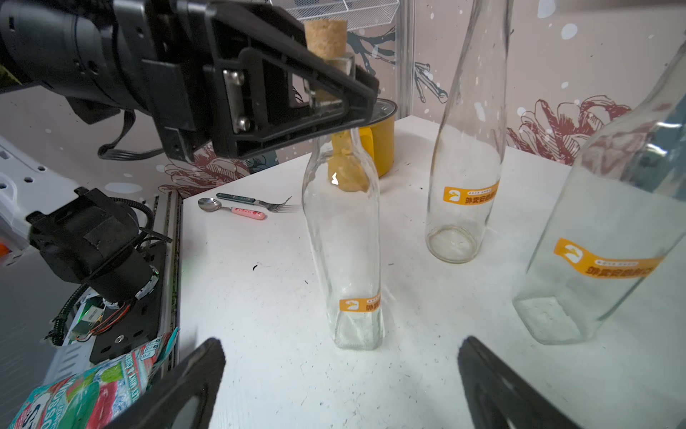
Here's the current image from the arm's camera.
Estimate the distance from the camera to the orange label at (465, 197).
267 mm
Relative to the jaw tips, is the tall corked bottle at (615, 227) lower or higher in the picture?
higher
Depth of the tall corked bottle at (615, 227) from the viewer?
160 mm
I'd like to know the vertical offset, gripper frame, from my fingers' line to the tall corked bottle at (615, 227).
up 8 mm
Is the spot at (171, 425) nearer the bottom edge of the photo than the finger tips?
yes
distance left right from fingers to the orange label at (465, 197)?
right 136 mm
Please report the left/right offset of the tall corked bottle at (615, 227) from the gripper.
right 182 mm
